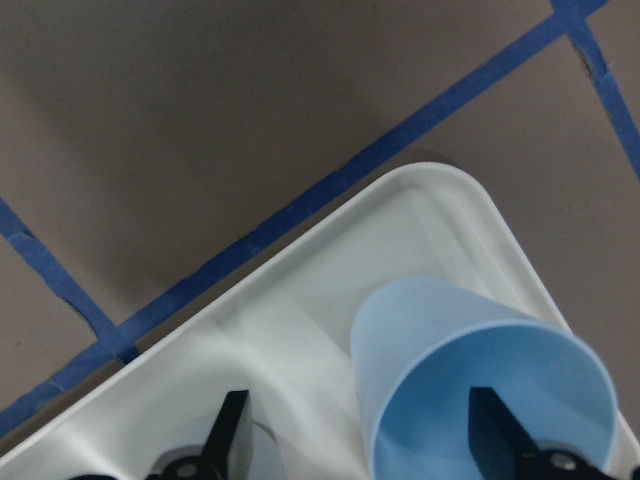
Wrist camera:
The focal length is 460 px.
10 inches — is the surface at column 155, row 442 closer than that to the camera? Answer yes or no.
Yes
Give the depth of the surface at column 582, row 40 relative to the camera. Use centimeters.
20.3 centimeters
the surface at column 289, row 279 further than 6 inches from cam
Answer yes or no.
Yes
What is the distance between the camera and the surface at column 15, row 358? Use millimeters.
195 millimeters
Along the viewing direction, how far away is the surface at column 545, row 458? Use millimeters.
108 millimeters
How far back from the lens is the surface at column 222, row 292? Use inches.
8.0 inches
